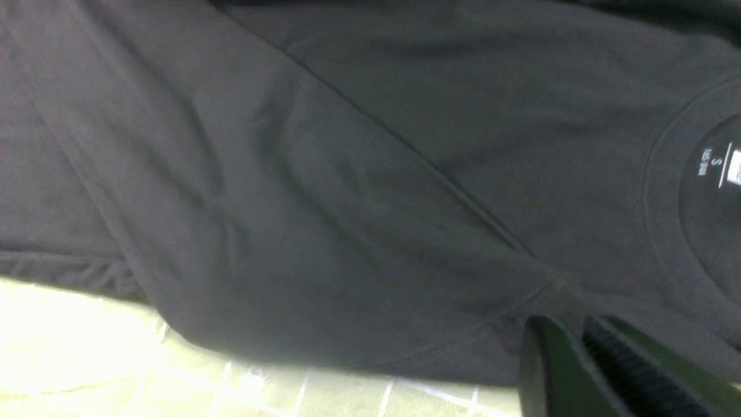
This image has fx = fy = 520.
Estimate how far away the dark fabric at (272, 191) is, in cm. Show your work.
Actual size ≈ 43.7 cm
Edge pixels: (8, 191), (679, 191)
Apparent size = 679 - 8 = 671 px
Distance from the camera = focal length · actual size / apparent size = 520 · 43.7 / 671 = 33.9 cm
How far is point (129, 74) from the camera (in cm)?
37.5
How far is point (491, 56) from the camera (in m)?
0.357
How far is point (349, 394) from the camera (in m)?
0.310
